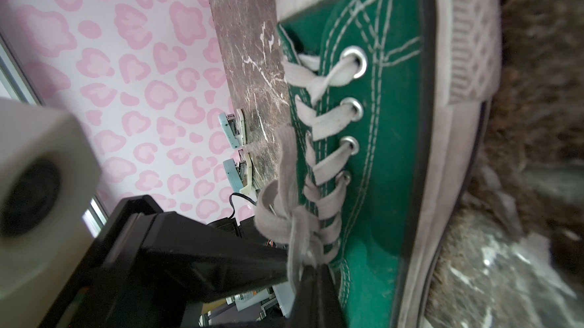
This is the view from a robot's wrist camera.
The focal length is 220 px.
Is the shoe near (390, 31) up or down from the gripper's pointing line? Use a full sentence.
In the gripper's frame, the vertical direction toward the shoe near (390, 31) is up.
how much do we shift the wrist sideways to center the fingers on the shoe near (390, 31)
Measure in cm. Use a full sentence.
I need to move sideways to line up with the shoe near (390, 31), and the move is 2.2 cm to the right.
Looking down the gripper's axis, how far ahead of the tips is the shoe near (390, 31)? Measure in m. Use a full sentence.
In the gripper's forward direction, the gap from the tips to the shoe near (390, 31) measures 0.008 m.
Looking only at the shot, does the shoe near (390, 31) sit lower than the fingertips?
No.
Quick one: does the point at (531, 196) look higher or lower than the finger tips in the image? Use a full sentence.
In the image, the point at (531, 196) appears higher than the finger tips.
